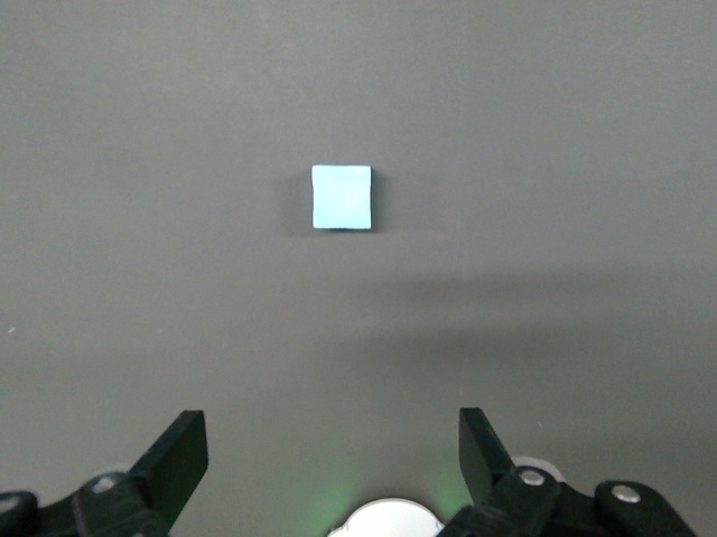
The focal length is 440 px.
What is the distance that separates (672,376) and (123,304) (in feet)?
2.286

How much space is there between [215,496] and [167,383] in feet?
0.600

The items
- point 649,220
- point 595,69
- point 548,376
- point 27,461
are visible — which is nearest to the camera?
point 595,69

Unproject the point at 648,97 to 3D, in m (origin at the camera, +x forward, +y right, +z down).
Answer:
(0.463, 0.308, -0.189)

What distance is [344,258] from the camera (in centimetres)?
51.4

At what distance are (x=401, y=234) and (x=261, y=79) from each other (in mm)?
228

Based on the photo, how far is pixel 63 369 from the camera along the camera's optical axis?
1.826 ft

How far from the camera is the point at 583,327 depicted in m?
0.532

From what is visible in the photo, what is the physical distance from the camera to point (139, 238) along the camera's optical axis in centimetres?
51.1

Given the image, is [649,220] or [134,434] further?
[134,434]

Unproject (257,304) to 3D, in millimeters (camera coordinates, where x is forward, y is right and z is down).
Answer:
(531, -128, 39)

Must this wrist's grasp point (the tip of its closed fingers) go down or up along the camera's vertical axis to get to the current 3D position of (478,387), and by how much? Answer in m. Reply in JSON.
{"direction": "down", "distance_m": 0.085}

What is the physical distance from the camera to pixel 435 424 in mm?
570

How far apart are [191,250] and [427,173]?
0.290 m

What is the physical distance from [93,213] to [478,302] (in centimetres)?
46.8

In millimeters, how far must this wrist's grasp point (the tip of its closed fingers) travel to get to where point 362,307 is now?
366

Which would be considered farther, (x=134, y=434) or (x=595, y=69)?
(x=134, y=434)

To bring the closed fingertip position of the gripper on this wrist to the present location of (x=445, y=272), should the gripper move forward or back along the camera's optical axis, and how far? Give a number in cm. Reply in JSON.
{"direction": "forward", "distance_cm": 35.3}

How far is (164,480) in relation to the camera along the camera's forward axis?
0.390 feet

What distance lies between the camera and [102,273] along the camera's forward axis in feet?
1.714

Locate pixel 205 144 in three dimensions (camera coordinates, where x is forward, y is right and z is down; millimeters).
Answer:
(482, -174, -143)

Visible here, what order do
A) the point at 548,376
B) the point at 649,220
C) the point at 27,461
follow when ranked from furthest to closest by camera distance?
the point at 27,461
the point at 548,376
the point at 649,220

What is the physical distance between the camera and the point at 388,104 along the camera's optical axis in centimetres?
46.9

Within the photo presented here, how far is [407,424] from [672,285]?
36.8cm

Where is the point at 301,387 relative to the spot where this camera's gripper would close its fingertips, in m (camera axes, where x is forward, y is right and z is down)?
(0.395, -0.067, 0.085)

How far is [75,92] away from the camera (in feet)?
1.538

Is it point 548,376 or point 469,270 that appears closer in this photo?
point 469,270
